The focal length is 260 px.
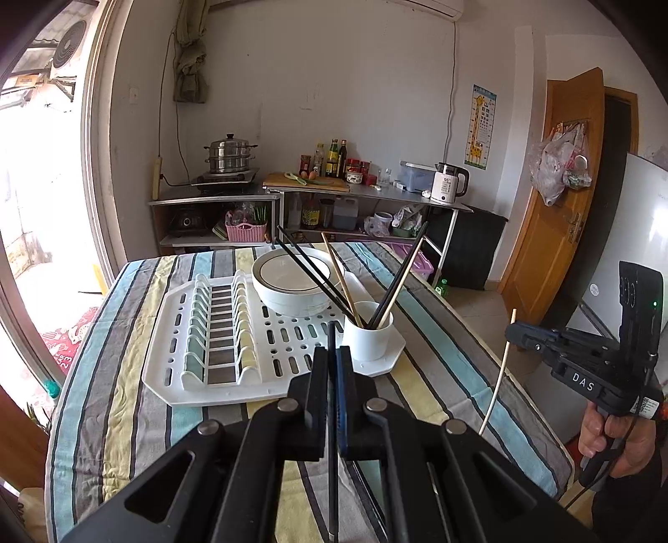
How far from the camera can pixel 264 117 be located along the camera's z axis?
4.396ft

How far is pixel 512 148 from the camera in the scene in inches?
57.10

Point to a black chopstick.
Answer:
(332, 422)

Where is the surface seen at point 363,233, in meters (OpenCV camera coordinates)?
(0.218, -0.358, 1.670)

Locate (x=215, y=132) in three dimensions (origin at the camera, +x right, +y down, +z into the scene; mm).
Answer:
(-746, -1006, 1329)

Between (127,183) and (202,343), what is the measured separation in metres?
1.060

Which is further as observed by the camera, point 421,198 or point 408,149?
point 408,149

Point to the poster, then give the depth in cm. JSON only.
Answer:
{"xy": [480, 128], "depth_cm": 144.1}

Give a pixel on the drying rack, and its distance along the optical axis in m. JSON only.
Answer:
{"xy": [201, 384], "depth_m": 0.281}

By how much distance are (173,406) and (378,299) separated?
41.4 centimetres

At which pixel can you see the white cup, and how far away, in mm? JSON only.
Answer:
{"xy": [368, 336], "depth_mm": 334}

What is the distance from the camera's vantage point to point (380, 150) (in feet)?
4.999

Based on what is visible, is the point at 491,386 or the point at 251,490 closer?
the point at 251,490

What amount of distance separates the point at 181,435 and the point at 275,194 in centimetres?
114.9

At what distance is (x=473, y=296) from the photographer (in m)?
1.885

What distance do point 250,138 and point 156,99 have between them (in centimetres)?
68.8

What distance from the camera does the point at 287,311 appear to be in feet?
1.294

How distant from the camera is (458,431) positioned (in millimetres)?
61

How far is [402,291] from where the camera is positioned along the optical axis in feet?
1.783

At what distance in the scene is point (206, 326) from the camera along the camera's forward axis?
38.9 centimetres
